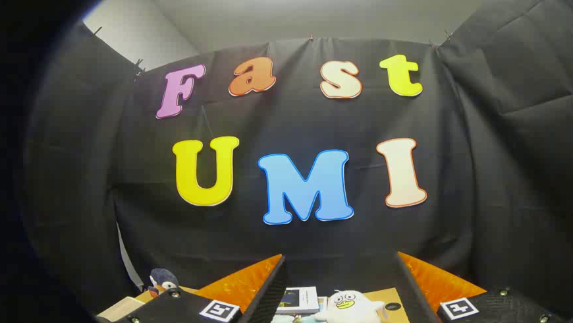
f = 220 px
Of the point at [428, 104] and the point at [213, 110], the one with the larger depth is the point at [213, 110].
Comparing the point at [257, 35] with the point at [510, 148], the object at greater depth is the point at [257, 35].
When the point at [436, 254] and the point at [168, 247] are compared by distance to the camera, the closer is the point at [436, 254].
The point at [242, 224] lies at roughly 83.7 cm from the camera.
